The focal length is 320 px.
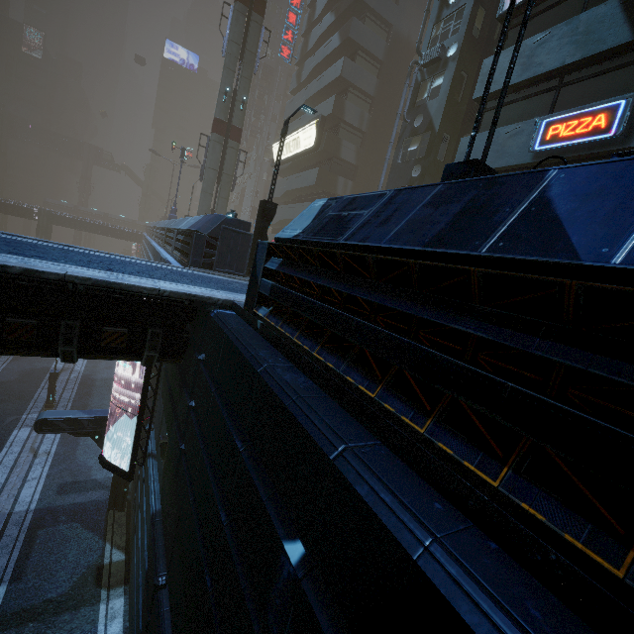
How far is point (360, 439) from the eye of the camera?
2.30 m

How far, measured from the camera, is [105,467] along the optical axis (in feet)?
36.0

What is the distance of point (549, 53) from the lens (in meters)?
10.6

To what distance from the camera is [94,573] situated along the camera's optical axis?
12016 mm

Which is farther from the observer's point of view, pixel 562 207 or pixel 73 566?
pixel 73 566

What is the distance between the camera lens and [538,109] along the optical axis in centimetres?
1099

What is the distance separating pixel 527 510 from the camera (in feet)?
4.88

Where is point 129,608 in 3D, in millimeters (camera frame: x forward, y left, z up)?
(11000, 6514, -10123)

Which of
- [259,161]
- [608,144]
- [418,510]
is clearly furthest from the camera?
[259,161]

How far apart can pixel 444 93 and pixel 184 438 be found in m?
19.2

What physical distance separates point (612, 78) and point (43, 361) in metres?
38.2

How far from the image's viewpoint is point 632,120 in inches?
336

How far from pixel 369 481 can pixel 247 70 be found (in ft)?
99.3

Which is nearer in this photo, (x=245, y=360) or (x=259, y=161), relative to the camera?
(x=245, y=360)

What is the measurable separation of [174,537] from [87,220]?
5999 cm

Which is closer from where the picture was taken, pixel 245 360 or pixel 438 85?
pixel 245 360

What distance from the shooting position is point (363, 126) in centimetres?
2883

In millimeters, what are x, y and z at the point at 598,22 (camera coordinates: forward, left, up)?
(9484, -8432, 8818)

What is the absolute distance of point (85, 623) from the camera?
1048cm

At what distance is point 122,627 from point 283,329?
1362 centimetres

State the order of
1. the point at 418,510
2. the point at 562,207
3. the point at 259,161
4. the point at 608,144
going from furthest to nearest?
the point at 259,161 → the point at 608,144 → the point at 562,207 → the point at 418,510

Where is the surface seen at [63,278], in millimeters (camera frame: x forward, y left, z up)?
(4621, 3690, 556)

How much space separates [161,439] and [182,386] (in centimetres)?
294
